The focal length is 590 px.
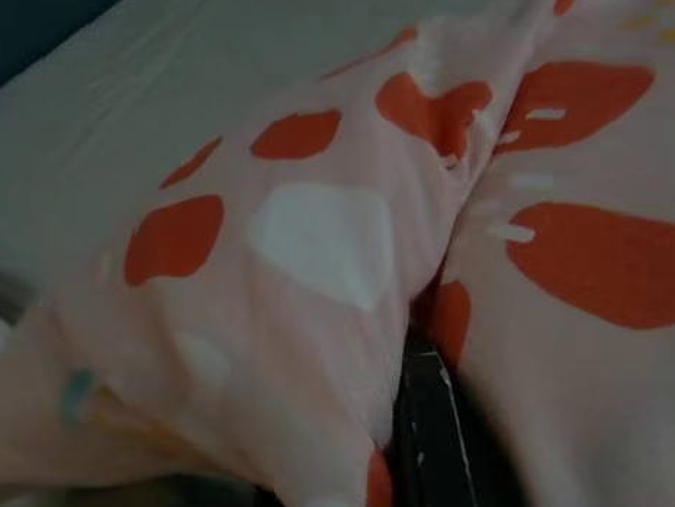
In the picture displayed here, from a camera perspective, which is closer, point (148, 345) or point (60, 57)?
point (148, 345)

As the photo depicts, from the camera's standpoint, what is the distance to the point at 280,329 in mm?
73

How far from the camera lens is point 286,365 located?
2.73 inches

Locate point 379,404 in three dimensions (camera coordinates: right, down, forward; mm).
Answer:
(5, 19, 72)

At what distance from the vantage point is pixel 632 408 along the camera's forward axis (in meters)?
0.070

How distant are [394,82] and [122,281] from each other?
0.212 ft

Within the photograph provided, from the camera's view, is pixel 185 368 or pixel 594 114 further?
pixel 594 114

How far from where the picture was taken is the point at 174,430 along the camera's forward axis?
0.079 m

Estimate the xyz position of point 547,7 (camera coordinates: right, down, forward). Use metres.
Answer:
(0.053, -0.062, 0.153)

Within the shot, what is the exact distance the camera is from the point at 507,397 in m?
0.073

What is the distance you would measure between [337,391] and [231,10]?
0.964m

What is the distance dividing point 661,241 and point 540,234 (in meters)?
0.017

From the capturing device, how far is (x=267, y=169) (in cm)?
9.8

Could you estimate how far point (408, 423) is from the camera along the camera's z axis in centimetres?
7.1

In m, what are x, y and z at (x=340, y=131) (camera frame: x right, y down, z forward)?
(0.000, -0.021, 0.105)

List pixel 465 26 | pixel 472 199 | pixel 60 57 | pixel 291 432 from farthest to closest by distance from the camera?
pixel 60 57 > pixel 465 26 > pixel 472 199 > pixel 291 432

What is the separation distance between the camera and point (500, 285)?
88mm

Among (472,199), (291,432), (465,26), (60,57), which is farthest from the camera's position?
(60,57)

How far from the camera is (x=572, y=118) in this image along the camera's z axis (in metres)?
0.123

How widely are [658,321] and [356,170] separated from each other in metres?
0.049

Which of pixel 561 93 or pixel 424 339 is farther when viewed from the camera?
pixel 561 93

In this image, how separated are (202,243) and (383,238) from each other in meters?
0.027

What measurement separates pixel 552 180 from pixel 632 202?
1.5cm
